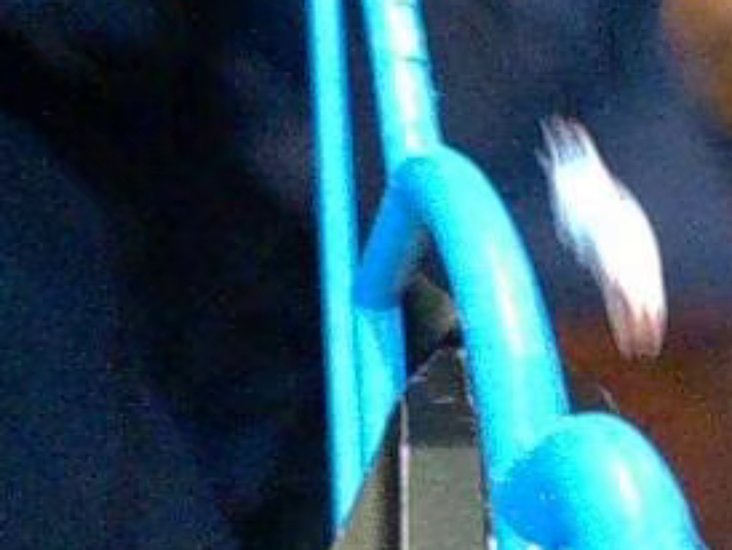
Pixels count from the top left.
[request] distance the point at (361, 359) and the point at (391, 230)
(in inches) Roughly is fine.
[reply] Close to 1 in.
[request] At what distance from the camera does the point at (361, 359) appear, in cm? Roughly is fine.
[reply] Somewhere near 13 cm.
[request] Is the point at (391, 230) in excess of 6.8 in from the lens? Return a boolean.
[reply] false
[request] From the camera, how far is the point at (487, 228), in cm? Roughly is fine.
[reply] 9 cm or so.
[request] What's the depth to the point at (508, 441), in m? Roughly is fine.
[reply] 0.07 m, roughly.
